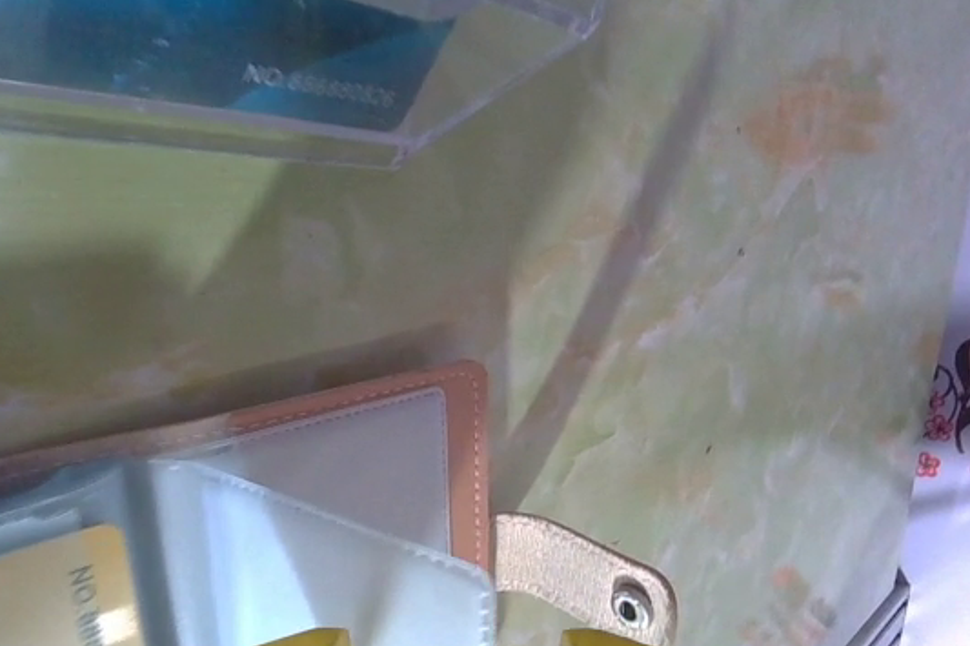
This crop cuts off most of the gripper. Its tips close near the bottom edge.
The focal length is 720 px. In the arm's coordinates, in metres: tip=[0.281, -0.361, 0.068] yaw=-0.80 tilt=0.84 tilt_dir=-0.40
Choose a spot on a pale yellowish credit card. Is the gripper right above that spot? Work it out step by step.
Pale yellowish credit card: at (6, 641)
Going straight down, the gripper lands at: (454, 619)
Gap right in the image ~ -0.043 m
Gap up in the image ~ -0.003 m
Image right, in the arm's axes = (cos(yaw), sin(yaw)) = (cos(-0.80), sin(-0.80)) = (0.697, -0.717)
Image up, in the arm's axes = (-sin(yaw), cos(yaw)) = (0.717, 0.697)
Move = gap right * image right + gap up * image up = -0.043 * (0.697, -0.717) + (-0.003) * (0.717, 0.697) = (-0.032, 0.029) m
New position = tip + move = (0.281, -0.361) + (-0.032, 0.029) = (0.249, -0.332) m
Length of the move = sqrt((-0.032)**2 + 0.029**2) = 0.043 m
Lined up (within 0.02 m)? 0.043 >= 0.02, so no
